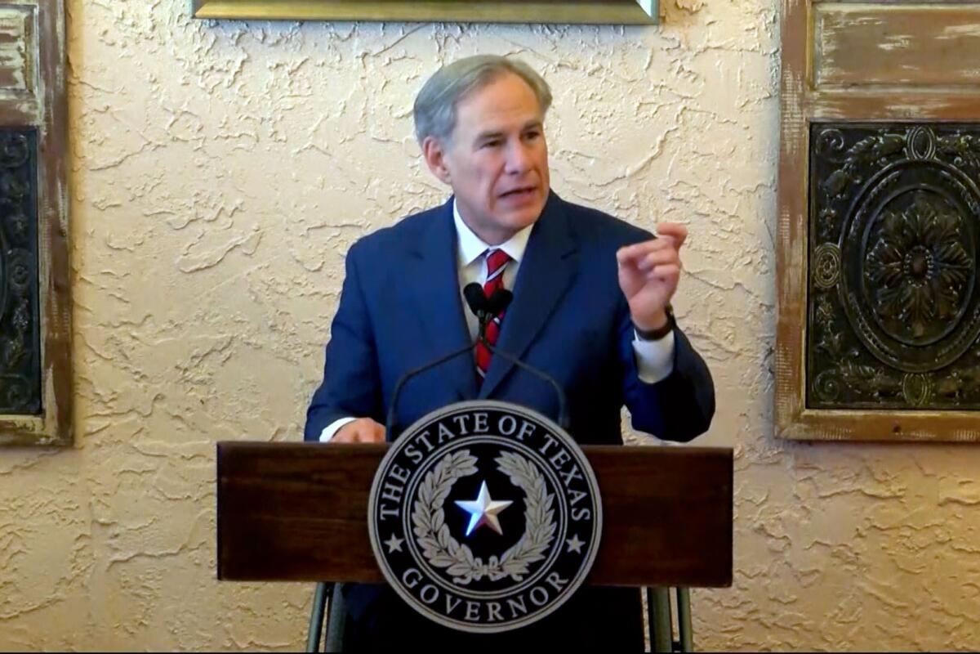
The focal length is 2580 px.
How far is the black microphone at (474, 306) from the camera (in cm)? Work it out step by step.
Opposite edges: (470, 282), (482, 325)
Physical size parallel to the image plane ≈ 5.8 cm
Size in pixels = √((482 − 470)² + (325 − 282)²) = 45 px
Distance = focal length × physical size ÷ size in pixels = 2580 × 5.8 ÷ 45 = 332.5 cm
